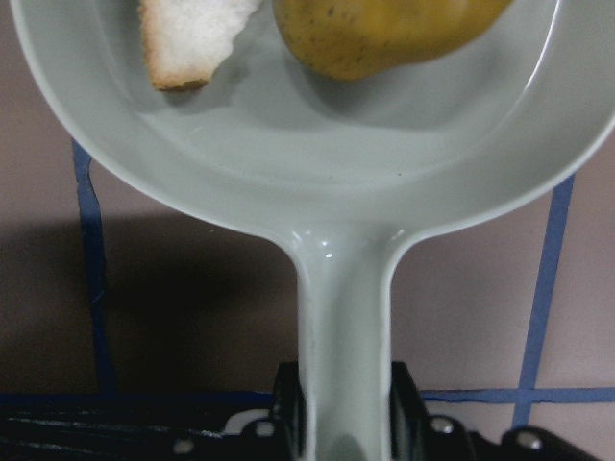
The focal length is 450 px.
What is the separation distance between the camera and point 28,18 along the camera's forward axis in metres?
0.136

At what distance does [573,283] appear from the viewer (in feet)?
0.797

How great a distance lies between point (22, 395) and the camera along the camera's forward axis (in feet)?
0.810

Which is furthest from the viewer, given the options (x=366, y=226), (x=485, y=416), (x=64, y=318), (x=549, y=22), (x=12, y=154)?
(x=485, y=416)

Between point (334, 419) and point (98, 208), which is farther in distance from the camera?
point (98, 208)

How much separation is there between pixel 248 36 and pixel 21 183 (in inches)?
5.26

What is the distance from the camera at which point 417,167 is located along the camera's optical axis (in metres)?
0.194

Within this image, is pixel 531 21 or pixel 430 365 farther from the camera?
pixel 430 365

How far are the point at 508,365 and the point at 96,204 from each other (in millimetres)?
239

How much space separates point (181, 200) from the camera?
0.147 metres

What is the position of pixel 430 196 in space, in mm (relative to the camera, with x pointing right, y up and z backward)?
(47, 13, -174)

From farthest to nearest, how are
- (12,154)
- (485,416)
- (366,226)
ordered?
(485,416)
(12,154)
(366,226)

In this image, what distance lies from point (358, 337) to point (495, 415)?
172 mm

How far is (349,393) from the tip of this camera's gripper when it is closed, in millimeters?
26

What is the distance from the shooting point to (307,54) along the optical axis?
0.164 m

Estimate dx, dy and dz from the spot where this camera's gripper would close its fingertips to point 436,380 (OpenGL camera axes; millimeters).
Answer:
(61, -28, -95)

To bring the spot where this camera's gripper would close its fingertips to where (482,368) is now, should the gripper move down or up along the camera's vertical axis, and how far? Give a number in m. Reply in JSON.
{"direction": "down", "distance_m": 0.021}

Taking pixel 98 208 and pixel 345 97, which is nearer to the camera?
pixel 345 97

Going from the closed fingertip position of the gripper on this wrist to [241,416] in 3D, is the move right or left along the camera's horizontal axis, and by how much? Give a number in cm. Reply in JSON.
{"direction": "left", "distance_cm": 3.0}

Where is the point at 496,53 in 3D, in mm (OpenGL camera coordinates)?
(80, 76, -190)

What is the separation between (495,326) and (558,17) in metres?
0.155

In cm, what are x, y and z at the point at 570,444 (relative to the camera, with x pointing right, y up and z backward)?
(6.1, -5.0, -10.4)

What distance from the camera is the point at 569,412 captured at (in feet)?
0.866

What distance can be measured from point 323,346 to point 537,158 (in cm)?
10.3

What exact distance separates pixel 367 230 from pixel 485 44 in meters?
0.104

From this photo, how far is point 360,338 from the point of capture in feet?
0.454

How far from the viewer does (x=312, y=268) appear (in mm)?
145
